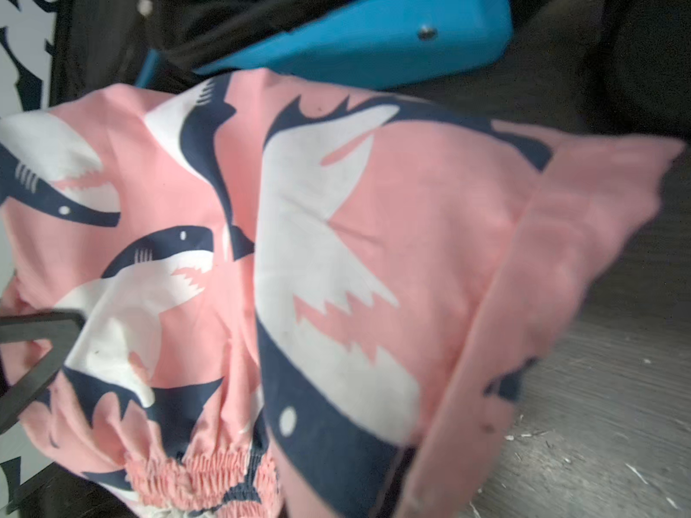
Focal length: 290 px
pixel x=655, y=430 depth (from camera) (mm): 140
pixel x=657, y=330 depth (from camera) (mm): 139
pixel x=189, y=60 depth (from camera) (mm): 188
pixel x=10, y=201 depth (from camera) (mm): 141
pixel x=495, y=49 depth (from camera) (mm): 152
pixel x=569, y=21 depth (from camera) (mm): 154
